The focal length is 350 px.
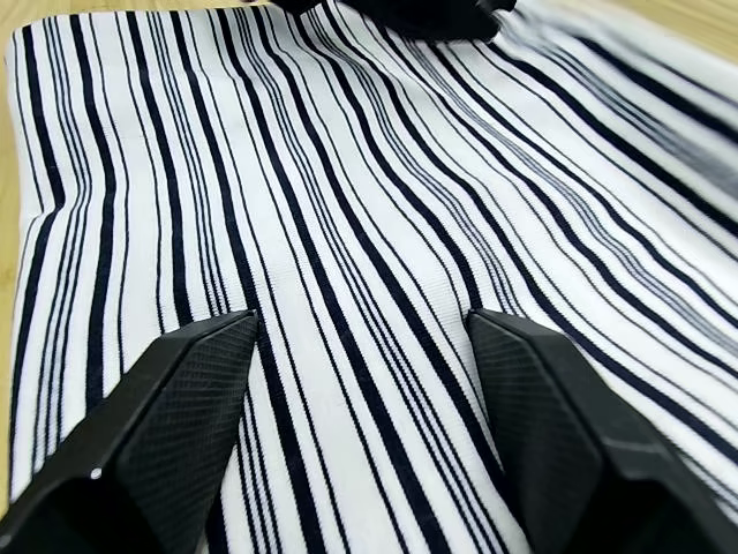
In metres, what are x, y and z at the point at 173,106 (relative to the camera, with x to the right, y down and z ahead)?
(-0.087, -0.085, 0.156)

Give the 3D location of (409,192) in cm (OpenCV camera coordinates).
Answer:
(1.5, -3.9, 13.1)

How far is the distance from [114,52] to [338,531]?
230 millimetres

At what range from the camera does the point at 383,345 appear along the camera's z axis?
98mm

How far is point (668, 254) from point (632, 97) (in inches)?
2.95

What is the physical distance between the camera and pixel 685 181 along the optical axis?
12.1 cm

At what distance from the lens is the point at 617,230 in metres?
0.12

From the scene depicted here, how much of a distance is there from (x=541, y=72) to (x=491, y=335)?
0.15 metres

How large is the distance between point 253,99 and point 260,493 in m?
0.16

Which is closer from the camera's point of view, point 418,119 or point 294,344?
point 294,344

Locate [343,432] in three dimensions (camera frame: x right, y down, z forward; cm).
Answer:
(-0.6, 3.3, 8.7)

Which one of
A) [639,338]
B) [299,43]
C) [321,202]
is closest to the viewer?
[639,338]

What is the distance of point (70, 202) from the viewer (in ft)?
0.41

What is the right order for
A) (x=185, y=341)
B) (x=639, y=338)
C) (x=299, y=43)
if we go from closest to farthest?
1. (x=185, y=341)
2. (x=639, y=338)
3. (x=299, y=43)

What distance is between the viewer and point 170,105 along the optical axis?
15.6 cm

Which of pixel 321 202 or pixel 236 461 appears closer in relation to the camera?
pixel 236 461

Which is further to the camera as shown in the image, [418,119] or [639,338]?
[418,119]

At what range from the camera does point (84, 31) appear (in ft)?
0.58

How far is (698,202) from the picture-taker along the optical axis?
11.7 centimetres

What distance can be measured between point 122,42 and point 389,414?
223 mm

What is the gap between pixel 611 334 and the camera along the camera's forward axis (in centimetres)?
9.8

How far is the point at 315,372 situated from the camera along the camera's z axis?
96 millimetres

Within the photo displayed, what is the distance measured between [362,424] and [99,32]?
236mm
